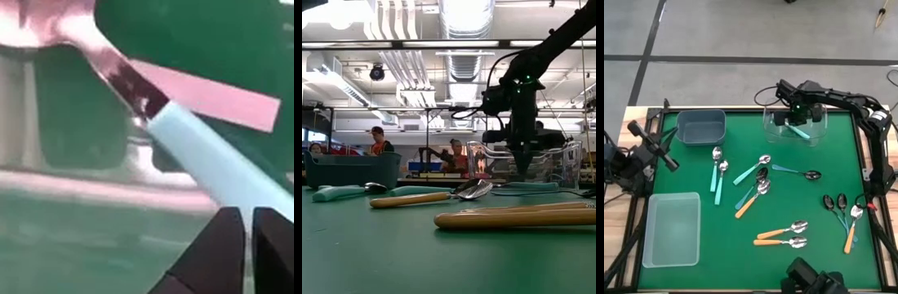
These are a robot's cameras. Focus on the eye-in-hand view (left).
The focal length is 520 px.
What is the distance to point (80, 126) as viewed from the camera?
147 millimetres

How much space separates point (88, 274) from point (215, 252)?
8.8 centimetres

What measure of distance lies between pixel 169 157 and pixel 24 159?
42mm

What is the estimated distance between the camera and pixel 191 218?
15.0 centimetres

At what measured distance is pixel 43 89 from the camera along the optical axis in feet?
0.474

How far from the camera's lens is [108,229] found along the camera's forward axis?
0.511 ft

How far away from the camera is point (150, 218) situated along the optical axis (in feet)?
0.500

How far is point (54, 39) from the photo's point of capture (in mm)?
129

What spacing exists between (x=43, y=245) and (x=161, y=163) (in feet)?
0.150

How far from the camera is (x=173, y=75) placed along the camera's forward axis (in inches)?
5.38

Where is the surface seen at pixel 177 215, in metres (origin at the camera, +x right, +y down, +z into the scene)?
(0.009, 0.020, 0.151)

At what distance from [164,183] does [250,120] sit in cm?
3.1

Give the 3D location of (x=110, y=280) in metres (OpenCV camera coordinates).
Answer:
(-0.011, 0.041, 0.161)

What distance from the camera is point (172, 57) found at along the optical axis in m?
0.138

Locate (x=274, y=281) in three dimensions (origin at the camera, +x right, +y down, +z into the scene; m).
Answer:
(0.021, 0.022, 0.083)

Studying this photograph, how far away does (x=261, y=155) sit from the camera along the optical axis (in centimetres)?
14.3

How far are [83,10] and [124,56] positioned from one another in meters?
0.018

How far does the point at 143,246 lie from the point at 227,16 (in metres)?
0.071
